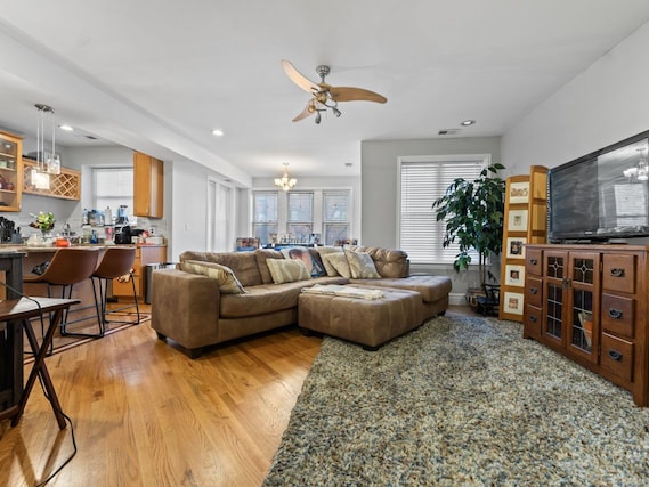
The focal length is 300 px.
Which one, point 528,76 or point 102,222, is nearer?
point 528,76

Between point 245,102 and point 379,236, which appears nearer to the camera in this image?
point 245,102

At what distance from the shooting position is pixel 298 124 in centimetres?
416

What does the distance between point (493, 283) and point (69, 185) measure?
22.9 ft

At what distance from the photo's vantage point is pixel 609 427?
146 centimetres

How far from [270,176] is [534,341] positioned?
6.38 metres

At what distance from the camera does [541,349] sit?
8.21 ft

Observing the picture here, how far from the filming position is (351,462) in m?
1.21

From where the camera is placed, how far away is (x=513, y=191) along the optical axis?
3.35 m

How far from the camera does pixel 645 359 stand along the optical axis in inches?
63.8

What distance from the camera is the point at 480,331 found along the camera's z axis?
3.01m

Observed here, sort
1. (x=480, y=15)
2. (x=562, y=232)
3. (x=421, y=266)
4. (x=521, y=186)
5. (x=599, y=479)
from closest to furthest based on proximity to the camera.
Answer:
(x=599, y=479) < (x=480, y=15) < (x=562, y=232) < (x=521, y=186) < (x=421, y=266)

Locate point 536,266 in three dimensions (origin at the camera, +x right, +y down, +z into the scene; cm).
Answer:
(187, 20, 265)

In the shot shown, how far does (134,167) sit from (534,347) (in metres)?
5.73

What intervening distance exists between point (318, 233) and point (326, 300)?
4929 mm

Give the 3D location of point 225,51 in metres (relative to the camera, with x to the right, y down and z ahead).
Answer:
(-0.82, -1.58, 2.52)

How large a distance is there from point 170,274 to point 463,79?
3.23 metres

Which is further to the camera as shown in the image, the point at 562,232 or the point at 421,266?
the point at 421,266

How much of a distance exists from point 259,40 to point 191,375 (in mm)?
2515

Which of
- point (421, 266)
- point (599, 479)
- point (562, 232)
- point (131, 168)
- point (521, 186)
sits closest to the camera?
point (599, 479)

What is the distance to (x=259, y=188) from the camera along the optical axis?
769cm

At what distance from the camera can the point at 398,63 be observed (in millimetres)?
2638

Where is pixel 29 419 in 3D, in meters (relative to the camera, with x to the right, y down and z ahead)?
(-1.48, 0.88, 1.54)
